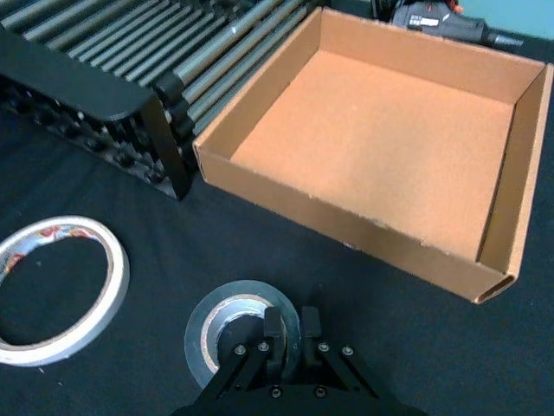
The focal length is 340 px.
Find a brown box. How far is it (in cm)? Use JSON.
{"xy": [391, 139], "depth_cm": 27.5}
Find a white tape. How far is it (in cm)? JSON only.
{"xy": [47, 231], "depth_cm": 22.8}
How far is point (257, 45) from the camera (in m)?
0.265
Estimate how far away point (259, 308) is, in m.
0.191
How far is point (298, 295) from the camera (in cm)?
20.7
